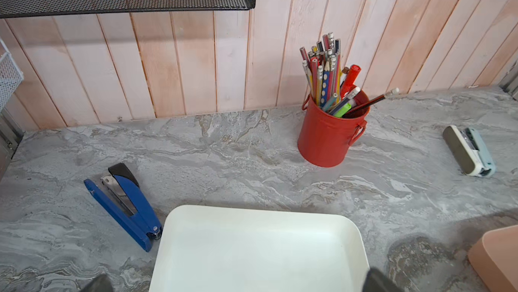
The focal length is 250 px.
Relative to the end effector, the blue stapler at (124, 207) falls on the left.
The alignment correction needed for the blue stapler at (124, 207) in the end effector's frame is 0.17 m to the left and 0.17 m down.
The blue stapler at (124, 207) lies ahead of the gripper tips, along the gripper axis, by 0.23 m.
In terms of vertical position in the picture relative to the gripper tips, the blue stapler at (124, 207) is further up.
